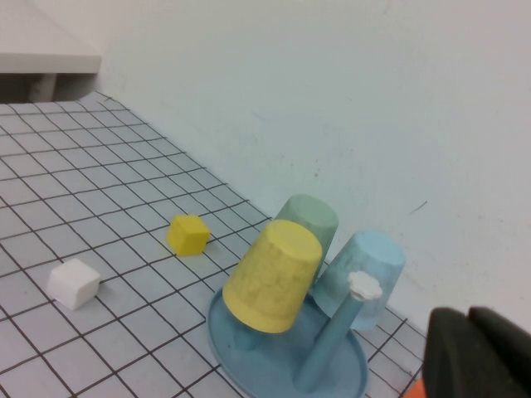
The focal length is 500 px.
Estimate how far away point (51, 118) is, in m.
0.65
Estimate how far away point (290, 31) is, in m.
0.60
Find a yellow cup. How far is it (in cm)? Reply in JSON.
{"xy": [266, 289], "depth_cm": 37.4}
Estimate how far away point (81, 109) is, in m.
0.71
